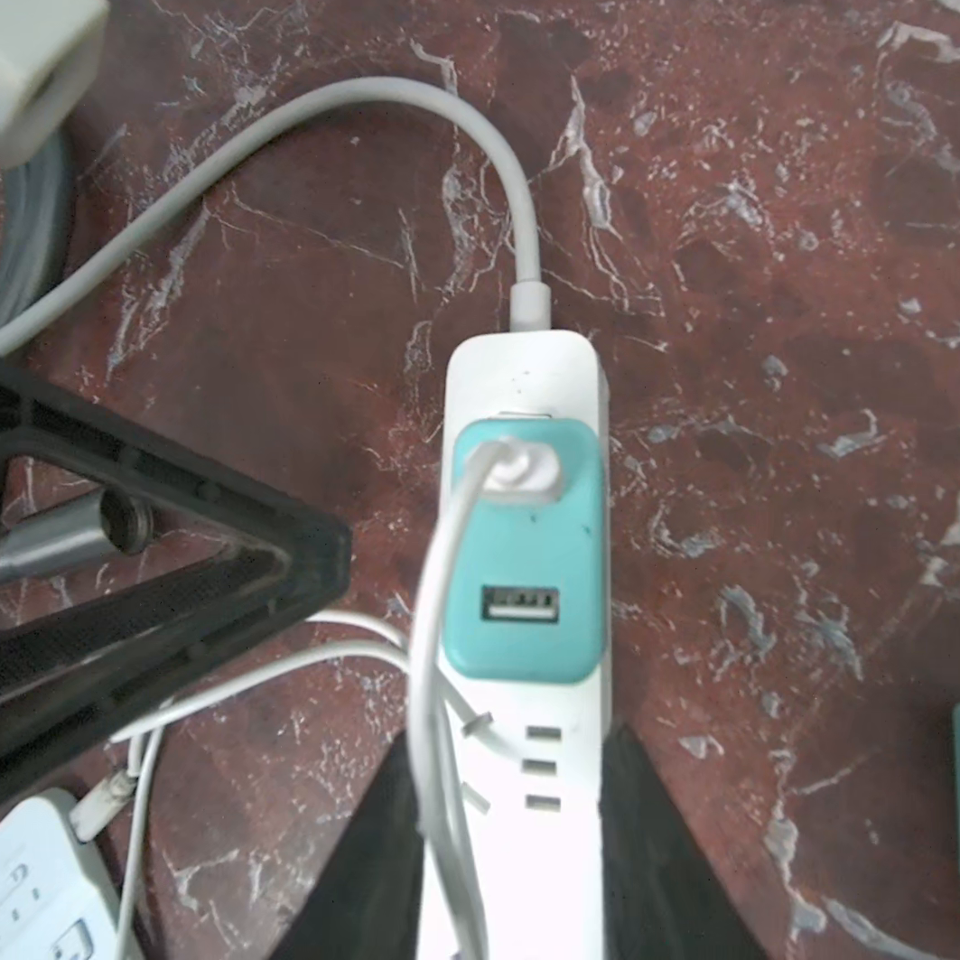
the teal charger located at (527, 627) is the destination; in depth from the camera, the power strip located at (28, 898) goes closer
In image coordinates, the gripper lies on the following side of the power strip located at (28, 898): right.
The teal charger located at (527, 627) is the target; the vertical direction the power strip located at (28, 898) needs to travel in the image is up.
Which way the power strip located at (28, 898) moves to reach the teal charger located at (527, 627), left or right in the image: right.
